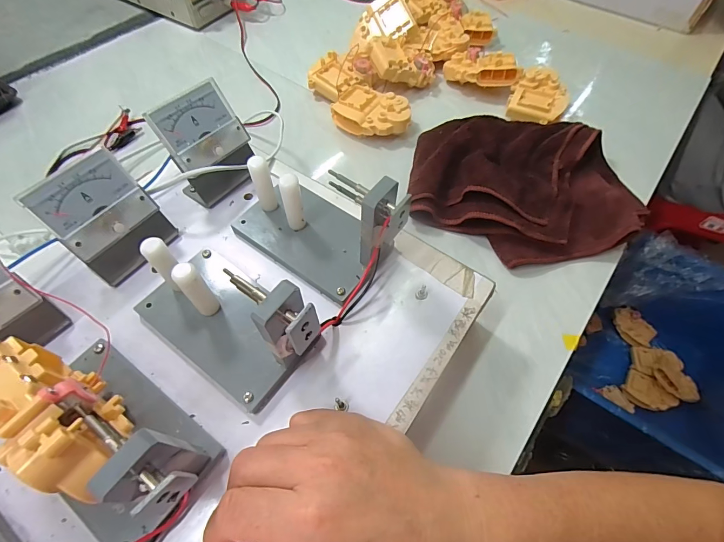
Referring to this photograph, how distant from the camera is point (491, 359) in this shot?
1.089 feet

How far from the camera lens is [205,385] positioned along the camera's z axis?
24.6 centimetres

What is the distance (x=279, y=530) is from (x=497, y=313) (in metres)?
0.264

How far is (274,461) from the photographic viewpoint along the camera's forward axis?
0.188 meters

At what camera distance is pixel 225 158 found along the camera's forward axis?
0.317 meters

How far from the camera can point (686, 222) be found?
0.836m

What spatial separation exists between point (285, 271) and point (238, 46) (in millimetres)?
474

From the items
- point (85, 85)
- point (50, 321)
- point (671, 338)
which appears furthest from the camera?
point (671, 338)

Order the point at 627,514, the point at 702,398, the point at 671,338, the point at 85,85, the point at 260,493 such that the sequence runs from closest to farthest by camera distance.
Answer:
the point at 260,493
the point at 627,514
the point at 85,85
the point at 702,398
the point at 671,338

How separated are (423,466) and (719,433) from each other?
2.675ft

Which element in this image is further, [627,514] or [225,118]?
[225,118]

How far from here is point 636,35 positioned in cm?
62.4

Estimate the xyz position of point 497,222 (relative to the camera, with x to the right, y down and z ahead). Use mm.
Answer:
(136, -49, 375)

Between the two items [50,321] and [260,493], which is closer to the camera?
[260,493]

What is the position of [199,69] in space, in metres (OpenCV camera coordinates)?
(-0.249, -0.308, 0.569)

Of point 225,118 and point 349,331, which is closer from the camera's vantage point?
point 349,331

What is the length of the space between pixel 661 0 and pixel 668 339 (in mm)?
695

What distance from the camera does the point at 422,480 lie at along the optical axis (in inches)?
7.86

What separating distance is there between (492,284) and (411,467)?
0.152m

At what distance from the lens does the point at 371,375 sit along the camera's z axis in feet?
0.835

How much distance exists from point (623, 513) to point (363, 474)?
161 millimetres

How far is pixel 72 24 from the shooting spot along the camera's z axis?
0.643m

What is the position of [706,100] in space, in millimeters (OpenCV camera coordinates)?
(679, -336, 733)
